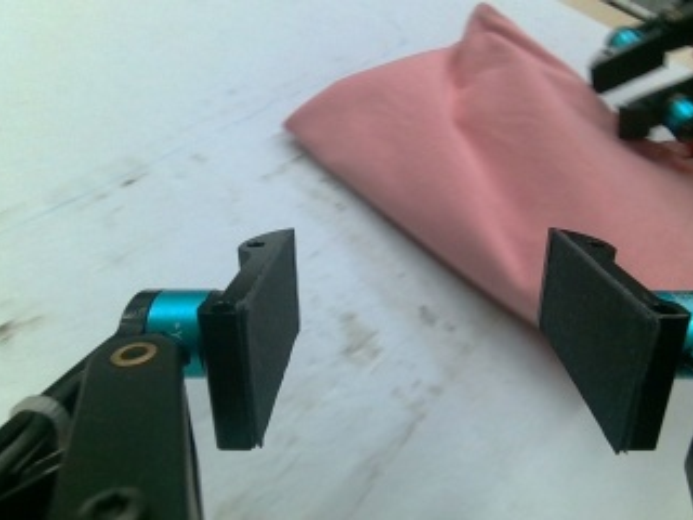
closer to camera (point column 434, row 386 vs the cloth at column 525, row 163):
Point column 434, row 386.
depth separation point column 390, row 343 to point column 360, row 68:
4.8 in.
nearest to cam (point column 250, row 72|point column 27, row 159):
Point column 27, row 159.
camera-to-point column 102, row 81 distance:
9.8 in.
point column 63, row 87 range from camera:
9.4 in.
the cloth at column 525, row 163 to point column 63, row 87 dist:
8.9 in.
